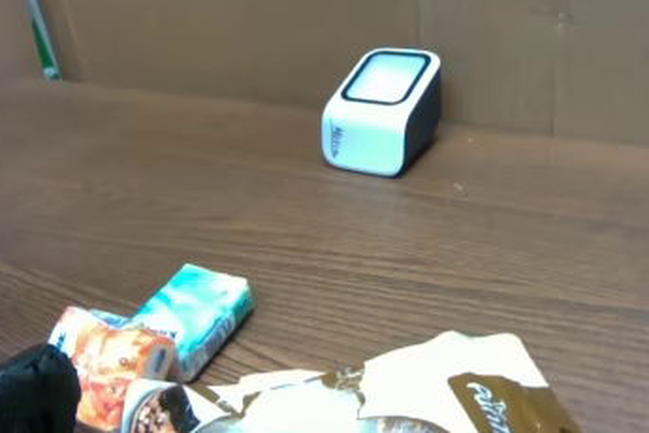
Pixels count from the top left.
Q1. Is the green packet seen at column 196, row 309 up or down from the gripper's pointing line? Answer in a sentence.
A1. Shift down.

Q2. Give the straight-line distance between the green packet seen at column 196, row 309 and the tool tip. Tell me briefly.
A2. 0.305 m away.

